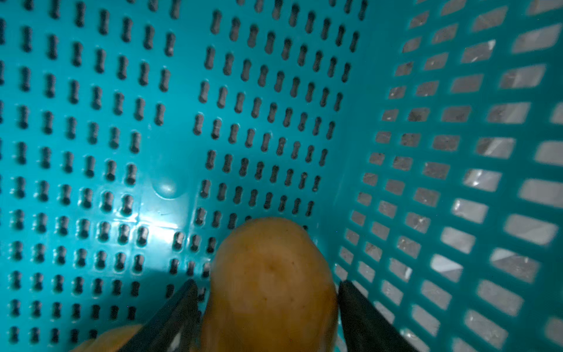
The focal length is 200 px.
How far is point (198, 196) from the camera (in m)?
0.104
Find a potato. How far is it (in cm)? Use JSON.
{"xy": [272, 307], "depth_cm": 7.3}
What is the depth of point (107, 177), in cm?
9.5
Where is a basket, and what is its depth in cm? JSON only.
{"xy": [370, 120], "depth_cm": 11.0}
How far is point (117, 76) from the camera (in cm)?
8.7
